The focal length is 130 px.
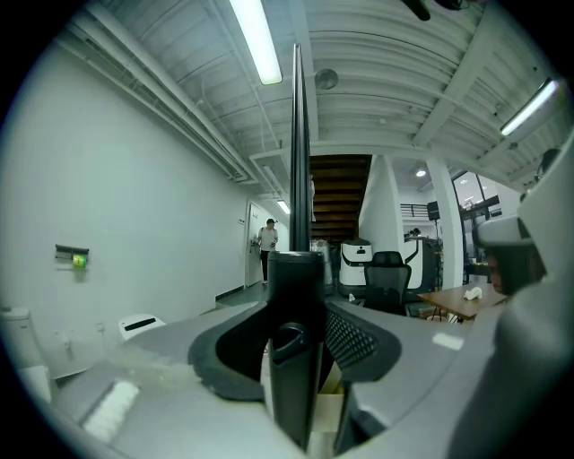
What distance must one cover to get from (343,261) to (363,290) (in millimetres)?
620

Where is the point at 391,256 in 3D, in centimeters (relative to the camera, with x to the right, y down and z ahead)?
(116.1, 28.9, 130.6)

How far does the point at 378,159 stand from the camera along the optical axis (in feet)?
6.433

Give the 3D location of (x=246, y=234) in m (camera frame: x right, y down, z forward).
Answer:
(-0.942, 0.069, 2.912)

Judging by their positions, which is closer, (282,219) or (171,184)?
(171,184)

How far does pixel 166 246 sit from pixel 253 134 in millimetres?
1946

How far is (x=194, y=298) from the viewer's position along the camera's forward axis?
1.526 meters

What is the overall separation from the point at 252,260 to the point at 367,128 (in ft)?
10.982

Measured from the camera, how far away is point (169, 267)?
1233 mm

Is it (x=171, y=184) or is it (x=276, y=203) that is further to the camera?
(x=276, y=203)

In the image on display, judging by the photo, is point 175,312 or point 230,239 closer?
point 175,312

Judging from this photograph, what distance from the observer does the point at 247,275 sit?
2888mm

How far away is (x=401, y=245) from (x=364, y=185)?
1337 mm

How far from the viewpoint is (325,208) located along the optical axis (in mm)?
2865

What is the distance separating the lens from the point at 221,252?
2188 mm

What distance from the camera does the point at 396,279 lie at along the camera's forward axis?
118.0 centimetres

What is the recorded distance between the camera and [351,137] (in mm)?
1620
